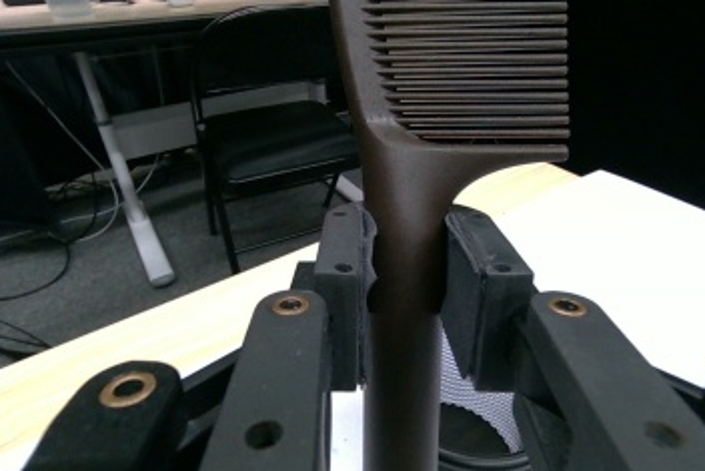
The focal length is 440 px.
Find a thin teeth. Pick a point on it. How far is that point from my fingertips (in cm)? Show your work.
Where the fingertips would meet: pixel (411, 269), depth: about 11.4 cm
Thin teeth: pixel (469, 57), depth: about 9.6 cm
Forward = object depth - fingertip depth = 9.6 - 11.4 = -1.8 cm
Right of the fingertips: about 1.1 cm
Down from the fingertips: about -4.8 cm
Straight-line distance = sqrt(forward^2 + right^2 + down^2) = sqrt((-1.8)^2 + 1.1^2 + (-4.8)^2) = 5.2 cm
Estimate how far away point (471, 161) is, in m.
0.097
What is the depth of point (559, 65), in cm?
9.5
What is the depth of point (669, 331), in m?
0.340
